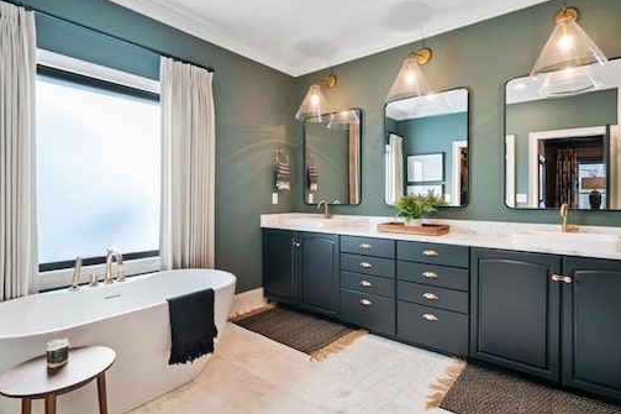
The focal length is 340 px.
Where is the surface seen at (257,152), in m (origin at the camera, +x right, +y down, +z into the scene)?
(-0.58, -0.60, 3.71)

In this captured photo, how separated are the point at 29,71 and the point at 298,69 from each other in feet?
8.68

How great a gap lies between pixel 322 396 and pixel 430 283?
3.68ft

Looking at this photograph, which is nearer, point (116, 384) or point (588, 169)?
point (116, 384)

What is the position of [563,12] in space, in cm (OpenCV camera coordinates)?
(180, -138, 238)

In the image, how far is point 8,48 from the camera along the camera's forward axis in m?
2.04

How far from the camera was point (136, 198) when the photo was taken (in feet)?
9.45

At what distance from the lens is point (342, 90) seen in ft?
12.2

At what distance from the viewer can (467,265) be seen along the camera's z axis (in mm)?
2464

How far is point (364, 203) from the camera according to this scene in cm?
362

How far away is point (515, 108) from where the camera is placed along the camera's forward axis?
2.67 metres

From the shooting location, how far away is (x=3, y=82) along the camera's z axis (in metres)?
2.02

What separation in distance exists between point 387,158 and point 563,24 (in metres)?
1.69

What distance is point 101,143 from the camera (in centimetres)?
266

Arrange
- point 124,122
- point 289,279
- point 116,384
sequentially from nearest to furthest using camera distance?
1. point 116,384
2. point 124,122
3. point 289,279

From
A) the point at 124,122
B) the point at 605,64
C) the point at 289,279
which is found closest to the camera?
the point at 605,64

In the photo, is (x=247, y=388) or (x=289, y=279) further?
(x=289, y=279)

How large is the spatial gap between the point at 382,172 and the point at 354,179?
1.04ft

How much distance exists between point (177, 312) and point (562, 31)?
2966 millimetres

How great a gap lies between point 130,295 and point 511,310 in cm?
270

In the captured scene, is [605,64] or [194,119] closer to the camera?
[605,64]

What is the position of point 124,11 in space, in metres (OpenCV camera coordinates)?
(-1.46, -1.53, 2.60)

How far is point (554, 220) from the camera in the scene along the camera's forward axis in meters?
2.55
